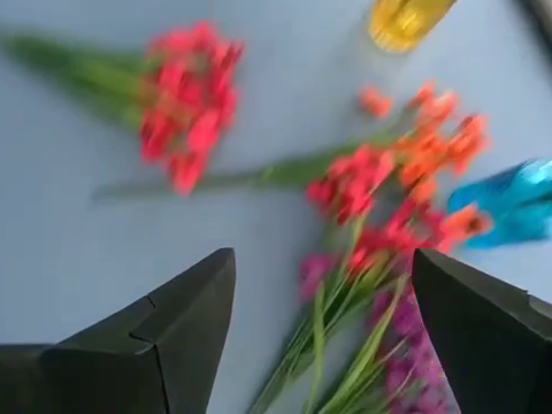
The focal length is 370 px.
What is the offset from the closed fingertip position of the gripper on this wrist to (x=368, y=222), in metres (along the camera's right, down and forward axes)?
(0.064, -0.004, 0.213)

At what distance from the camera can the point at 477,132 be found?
12.28 inches

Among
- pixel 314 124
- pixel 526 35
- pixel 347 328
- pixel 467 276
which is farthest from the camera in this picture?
pixel 526 35

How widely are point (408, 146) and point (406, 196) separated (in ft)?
0.141

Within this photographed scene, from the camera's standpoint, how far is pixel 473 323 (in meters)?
0.076

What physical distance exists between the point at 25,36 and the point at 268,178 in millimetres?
232

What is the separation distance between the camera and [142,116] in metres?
0.299

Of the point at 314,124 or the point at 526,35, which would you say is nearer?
the point at 314,124

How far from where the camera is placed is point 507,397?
0.217 feet

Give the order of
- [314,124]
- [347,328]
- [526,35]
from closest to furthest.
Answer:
[347,328]
[314,124]
[526,35]

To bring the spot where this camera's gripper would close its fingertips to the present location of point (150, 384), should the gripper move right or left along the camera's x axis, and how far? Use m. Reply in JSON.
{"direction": "left", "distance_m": 0.036}

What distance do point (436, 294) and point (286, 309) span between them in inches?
8.79

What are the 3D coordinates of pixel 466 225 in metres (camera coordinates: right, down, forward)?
(0.156, 0.015, 0.295)

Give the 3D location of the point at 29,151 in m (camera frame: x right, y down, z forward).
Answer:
(-0.192, -0.044, 0.301)

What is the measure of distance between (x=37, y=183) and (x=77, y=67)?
0.315 feet

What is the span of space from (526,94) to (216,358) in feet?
1.425

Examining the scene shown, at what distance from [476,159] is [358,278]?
7.14 inches

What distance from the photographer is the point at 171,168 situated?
0.985ft

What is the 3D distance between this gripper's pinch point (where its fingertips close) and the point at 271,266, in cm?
20.4

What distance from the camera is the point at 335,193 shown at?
30.3cm

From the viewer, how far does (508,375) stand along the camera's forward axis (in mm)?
65

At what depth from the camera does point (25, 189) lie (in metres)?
0.295

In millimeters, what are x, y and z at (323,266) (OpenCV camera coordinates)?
(38, 46, 289)

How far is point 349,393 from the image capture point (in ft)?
0.919

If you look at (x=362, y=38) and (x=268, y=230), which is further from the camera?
(x=362, y=38)

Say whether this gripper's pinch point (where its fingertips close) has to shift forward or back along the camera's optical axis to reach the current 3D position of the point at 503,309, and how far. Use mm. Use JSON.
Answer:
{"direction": "back", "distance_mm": 42}
